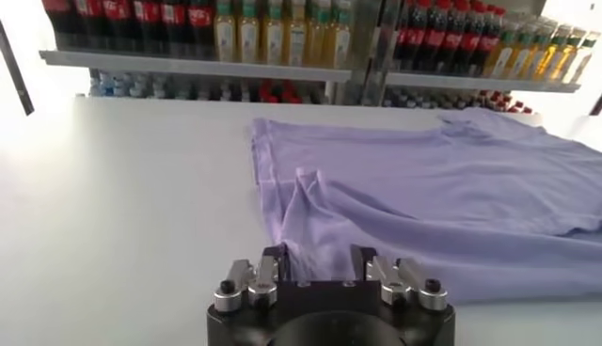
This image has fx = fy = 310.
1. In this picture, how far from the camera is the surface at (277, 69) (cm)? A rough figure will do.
Roughly 96 centimetres from the viewpoint.
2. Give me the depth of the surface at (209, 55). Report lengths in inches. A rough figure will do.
37 inches or so.
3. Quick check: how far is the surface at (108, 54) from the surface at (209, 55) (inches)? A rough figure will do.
Roughly 11 inches.
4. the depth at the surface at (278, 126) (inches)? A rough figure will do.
Around 17 inches.
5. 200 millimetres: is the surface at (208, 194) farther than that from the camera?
Yes
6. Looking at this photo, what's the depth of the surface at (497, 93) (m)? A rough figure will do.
Roughly 1.38 metres from the viewpoint.
